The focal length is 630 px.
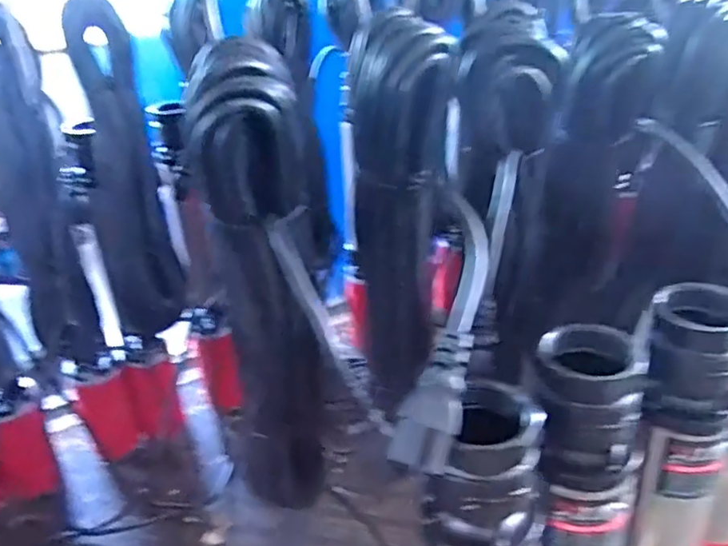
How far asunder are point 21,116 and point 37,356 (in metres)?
0.430

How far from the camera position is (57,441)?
3.231 feet

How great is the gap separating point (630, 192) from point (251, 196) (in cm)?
41.0

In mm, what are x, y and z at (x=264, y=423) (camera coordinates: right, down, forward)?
(-71, 107, 453)

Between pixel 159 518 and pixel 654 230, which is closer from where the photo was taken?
pixel 654 230

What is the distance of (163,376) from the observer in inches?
41.45

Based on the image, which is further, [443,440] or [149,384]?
[149,384]

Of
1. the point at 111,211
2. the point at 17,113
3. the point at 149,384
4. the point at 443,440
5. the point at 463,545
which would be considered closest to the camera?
the point at 443,440

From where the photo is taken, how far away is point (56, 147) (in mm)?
633

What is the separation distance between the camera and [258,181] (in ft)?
1.118

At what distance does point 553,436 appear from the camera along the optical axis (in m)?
0.376

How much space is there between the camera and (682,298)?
1.255 feet

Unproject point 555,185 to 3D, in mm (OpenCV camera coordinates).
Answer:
(167, -76, 554)

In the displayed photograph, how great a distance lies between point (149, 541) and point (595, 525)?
71.7cm

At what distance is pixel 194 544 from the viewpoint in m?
0.886

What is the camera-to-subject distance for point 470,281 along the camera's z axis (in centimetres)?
31.8

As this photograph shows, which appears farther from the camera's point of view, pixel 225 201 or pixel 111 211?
pixel 111 211

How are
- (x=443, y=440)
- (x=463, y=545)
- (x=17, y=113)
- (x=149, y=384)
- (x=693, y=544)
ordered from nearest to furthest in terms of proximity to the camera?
(x=443, y=440)
(x=463, y=545)
(x=693, y=544)
(x=17, y=113)
(x=149, y=384)

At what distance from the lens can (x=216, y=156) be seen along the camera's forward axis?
0.320 meters

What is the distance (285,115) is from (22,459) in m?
0.925

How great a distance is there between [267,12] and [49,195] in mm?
304

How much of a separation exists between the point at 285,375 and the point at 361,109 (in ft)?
0.600

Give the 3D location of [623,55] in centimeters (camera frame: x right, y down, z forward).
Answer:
(18.3, -15.3, 44.8)
